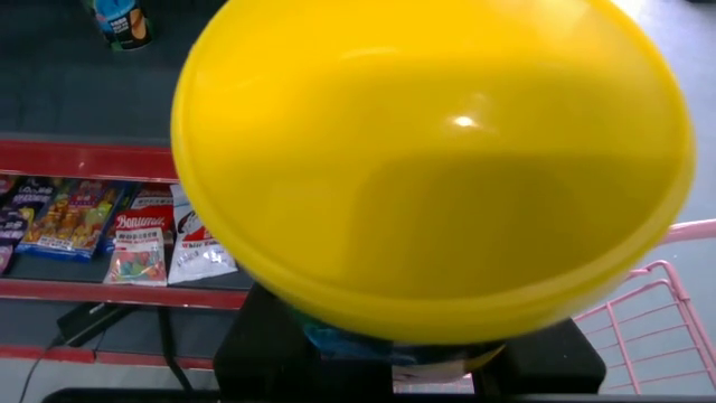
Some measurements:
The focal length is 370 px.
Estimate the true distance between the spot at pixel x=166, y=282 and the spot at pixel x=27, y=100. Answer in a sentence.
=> They're about 413 mm apart.
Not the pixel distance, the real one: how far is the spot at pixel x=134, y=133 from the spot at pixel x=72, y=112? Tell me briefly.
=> ~96 mm
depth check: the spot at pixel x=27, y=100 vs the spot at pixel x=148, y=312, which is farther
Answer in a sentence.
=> It's the spot at pixel x=148, y=312.
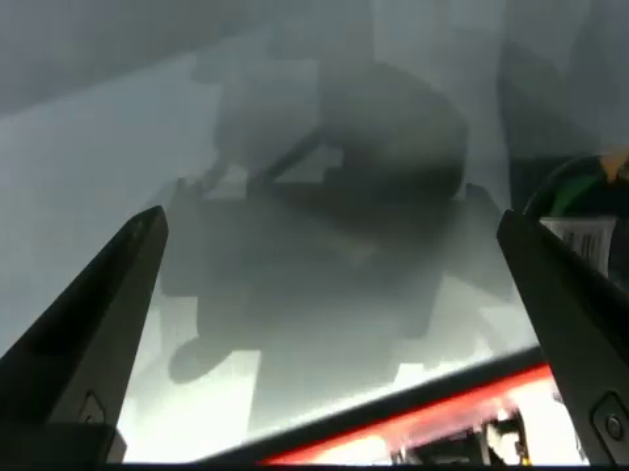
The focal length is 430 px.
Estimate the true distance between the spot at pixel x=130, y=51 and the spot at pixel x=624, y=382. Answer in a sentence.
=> They're about 167 mm apart.
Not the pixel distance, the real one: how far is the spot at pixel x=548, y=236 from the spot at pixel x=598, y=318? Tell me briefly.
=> ~28 mm
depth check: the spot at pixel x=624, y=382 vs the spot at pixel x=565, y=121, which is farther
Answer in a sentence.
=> It's the spot at pixel x=565, y=121.
